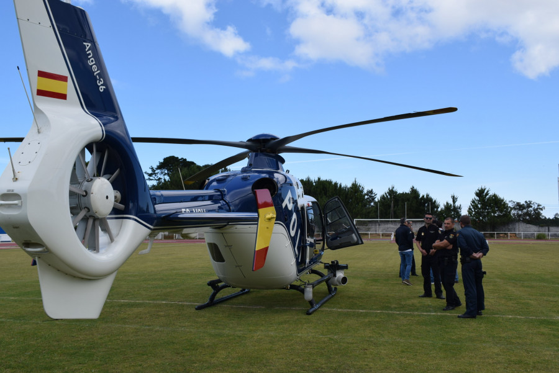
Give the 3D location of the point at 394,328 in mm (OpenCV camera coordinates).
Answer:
(1800, 2223, 6582)

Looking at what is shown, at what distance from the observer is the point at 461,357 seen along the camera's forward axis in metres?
5.19

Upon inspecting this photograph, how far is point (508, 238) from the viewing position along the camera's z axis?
4244 cm

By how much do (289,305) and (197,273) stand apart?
5.68 meters

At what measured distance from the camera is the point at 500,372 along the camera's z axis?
4680mm

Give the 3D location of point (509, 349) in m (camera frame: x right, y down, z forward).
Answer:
(2.97, 2.11, 5.45)

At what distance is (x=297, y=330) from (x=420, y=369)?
2222 millimetres

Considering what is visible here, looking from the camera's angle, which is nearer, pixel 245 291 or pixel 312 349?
pixel 312 349

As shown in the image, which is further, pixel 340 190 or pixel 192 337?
pixel 340 190

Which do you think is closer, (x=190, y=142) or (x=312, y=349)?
(x=312, y=349)

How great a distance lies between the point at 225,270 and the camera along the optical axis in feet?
25.0

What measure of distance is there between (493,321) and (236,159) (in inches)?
222

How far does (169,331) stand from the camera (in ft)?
21.6

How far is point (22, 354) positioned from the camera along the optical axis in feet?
17.9

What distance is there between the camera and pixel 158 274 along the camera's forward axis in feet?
44.1

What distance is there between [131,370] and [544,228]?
54302 mm

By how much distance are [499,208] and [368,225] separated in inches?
1163

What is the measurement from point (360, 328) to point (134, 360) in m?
3.37

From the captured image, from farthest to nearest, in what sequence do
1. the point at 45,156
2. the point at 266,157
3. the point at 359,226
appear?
the point at 359,226
the point at 266,157
the point at 45,156

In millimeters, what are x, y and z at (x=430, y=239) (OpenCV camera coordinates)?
(3450, 1209, 9648)

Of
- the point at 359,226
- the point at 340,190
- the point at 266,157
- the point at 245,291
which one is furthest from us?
the point at 340,190

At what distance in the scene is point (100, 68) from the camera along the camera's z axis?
4277 mm

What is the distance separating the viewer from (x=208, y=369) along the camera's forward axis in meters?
4.88
